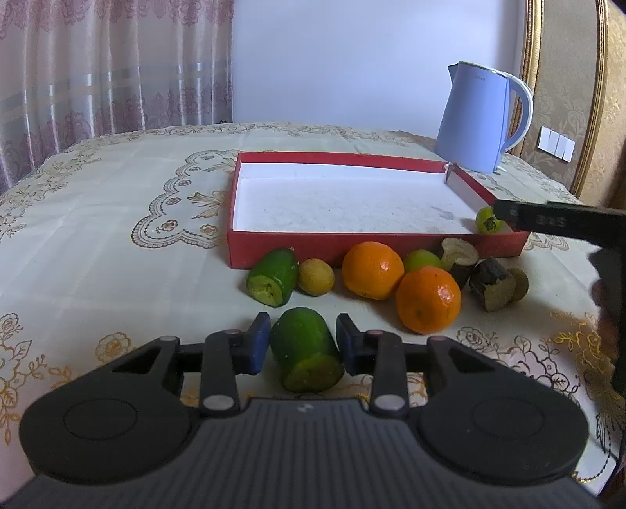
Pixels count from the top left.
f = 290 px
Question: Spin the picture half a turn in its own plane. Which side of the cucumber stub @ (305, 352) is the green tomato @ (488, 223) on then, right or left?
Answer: left

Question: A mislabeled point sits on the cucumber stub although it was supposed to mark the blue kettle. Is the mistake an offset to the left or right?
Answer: left

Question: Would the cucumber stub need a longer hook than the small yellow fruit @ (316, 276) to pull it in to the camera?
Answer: no

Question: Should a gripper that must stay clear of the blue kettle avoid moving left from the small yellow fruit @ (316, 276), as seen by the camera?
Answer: no

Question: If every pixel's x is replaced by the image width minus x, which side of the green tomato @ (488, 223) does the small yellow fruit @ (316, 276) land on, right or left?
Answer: right

